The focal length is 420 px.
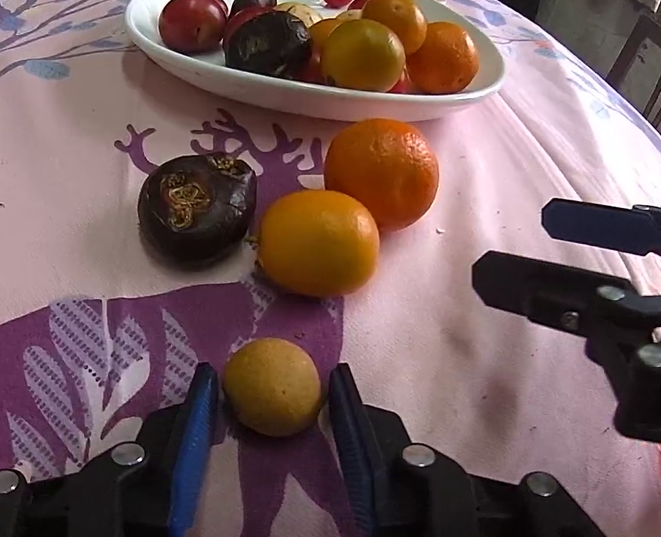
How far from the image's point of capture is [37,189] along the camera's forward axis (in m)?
0.149

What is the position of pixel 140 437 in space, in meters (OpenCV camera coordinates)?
(-0.043, 0.040, 0.085)

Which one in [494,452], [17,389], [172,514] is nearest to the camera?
[172,514]

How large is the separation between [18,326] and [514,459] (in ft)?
0.593

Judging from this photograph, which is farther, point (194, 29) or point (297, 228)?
point (194, 29)

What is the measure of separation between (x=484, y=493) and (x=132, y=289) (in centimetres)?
12.5

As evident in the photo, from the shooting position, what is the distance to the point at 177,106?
19.8 cm

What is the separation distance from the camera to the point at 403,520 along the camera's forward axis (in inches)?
2.64

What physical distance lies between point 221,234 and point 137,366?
5.2 centimetres

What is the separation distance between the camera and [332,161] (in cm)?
15.2

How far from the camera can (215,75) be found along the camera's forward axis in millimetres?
165

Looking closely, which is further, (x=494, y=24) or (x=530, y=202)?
(x=494, y=24)

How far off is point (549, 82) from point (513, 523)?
0.367 metres

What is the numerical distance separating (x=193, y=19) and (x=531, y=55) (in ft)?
1.065

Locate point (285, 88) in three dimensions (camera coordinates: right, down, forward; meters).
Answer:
(-0.017, -0.076, 0.165)

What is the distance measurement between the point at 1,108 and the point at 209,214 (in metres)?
0.174

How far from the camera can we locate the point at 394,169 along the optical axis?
0.478 feet

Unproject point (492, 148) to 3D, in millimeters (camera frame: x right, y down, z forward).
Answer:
(100, -72, 233)

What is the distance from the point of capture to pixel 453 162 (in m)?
0.211

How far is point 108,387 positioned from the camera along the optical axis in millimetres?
114

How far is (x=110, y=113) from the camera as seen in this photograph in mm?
186

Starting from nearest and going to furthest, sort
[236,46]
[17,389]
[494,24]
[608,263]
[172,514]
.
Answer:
[172,514]
[17,389]
[236,46]
[608,263]
[494,24]
